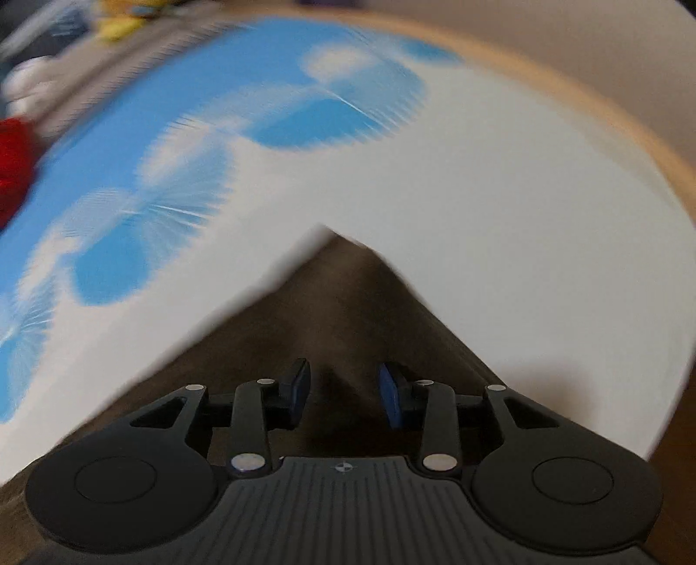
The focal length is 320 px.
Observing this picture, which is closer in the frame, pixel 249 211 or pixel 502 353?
pixel 502 353

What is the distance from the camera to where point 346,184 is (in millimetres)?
297

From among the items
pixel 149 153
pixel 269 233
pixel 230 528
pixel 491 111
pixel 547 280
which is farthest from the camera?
pixel 149 153

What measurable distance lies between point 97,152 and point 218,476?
2.431ft

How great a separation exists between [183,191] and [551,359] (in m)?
0.401

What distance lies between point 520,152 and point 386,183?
155 mm

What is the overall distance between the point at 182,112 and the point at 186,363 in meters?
0.502

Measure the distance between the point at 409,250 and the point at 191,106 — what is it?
49.8 centimetres

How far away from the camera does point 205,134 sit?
0.401 metres

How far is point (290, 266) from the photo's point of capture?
0.810 feet

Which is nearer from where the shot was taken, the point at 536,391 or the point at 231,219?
the point at 536,391

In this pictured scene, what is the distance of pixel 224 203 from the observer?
1.032 feet

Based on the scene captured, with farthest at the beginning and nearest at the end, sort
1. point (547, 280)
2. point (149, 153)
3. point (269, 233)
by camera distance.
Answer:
point (149, 153) > point (269, 233) > point (547, 280)

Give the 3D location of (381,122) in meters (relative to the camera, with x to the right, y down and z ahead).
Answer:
(0.042, -0.196, 0.340)

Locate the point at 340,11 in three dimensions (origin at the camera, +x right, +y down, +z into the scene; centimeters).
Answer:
(-1.0, -66.7, 56.0)

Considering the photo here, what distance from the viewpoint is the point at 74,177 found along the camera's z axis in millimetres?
463

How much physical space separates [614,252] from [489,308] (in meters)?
0.146

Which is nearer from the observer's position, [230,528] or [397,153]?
[230,528]

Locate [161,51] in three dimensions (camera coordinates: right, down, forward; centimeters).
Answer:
(-67.7, -88.7, 81.1)

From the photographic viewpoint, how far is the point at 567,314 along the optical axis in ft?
0.665

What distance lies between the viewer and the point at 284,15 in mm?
658

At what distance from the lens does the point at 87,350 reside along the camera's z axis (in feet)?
0.834

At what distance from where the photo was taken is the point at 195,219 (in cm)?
31.1
